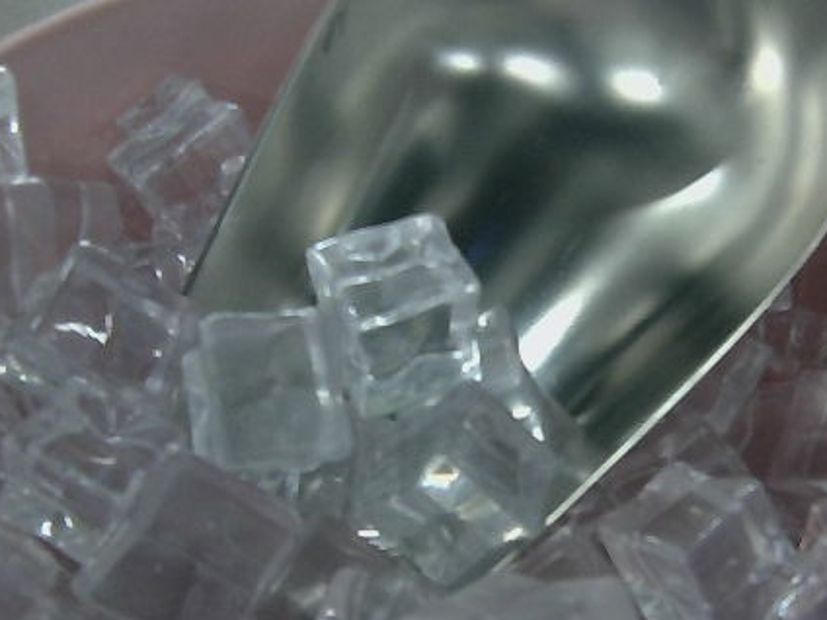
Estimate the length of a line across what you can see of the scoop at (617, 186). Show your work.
Real size: about 10.1 cm
Edges: (325, 18), (783, 281)
Size in the image = sqrt((783 - 325)^2 + (281 - 18)^2) = 528 px
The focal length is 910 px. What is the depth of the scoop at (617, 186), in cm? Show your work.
Distance = focal length * real size / size in the image = 910 * 10.1 / 528 = 17.4 cm
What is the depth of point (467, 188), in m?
0.18
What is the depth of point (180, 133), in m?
0.18
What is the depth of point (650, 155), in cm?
17.8
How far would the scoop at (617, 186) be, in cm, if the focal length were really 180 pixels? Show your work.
Distance = focal length * real size / size in the image = 180 * 10.1 / 528 = 3.4 cm
